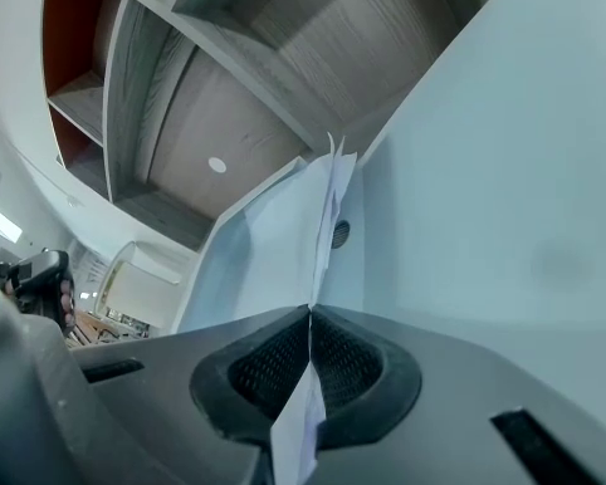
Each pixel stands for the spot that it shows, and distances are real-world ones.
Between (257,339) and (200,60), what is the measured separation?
40.7 cm

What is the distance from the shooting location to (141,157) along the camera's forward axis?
0.426 meters

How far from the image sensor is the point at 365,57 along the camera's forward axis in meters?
0.191

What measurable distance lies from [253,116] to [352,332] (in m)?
0.383

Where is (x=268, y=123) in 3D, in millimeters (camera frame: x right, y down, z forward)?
(-70, -229, 322)

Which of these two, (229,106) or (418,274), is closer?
(418,274)

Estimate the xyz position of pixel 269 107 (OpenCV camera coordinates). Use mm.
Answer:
(-39, -147, 175)

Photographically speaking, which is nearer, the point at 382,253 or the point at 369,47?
the point at 382,253

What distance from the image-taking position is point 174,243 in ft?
2.029

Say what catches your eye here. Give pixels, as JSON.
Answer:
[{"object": "open white folder", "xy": [517, 211]}]

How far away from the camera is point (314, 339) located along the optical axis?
10.6 cm

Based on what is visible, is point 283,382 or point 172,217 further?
point 172,217

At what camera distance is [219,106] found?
0.976ft

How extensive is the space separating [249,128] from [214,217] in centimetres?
42.6

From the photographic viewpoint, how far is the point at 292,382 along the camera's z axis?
9.8 cm

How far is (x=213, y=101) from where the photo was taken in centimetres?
28.9

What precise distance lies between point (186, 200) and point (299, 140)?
0.488m

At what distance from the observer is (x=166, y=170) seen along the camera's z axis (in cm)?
48.4
